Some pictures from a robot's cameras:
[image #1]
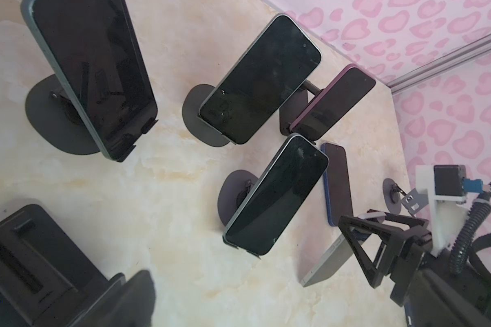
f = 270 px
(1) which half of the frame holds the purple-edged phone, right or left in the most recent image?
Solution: right
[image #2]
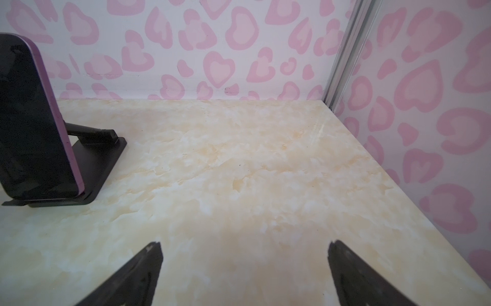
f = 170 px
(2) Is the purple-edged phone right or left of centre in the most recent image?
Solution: left
